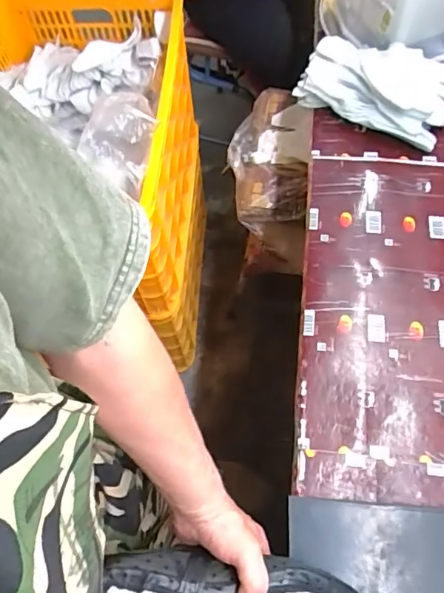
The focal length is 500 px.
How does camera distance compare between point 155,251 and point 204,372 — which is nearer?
point 155,251

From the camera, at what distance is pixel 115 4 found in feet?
3.69

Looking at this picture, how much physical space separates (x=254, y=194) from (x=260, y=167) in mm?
82

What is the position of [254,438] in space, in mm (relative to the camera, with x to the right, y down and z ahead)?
(89, 382, 1368)

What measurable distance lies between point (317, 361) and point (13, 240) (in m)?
0.50

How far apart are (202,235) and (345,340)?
3.583 ft

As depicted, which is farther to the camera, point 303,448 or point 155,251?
point 155,251

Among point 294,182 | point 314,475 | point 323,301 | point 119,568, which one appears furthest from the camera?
point 294,182

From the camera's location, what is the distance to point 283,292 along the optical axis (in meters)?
1.38

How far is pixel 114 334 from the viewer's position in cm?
38.0

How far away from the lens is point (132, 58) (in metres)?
1.08

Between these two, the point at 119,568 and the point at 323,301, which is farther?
the point at 323,301

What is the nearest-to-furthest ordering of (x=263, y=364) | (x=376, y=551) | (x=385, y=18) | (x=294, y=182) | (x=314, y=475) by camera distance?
(x=376, y=551)
(x=314, y=475)
(x=385, y=18)
(x=294, y=182)
(x=263, y=364)

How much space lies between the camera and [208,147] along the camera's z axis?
5.770 feet

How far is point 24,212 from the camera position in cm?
25.8

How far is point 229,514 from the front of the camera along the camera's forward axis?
1.635 ft

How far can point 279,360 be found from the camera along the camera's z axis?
136.6 cm

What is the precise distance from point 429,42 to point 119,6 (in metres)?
0.70

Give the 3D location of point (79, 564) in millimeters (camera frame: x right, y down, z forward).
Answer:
(-76, 142, 271)

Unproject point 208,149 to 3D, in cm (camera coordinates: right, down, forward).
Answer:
(-4.8, -51.8, 177.2)

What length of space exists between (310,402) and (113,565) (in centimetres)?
29.8

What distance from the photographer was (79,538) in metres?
0.28

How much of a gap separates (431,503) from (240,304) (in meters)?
0.94
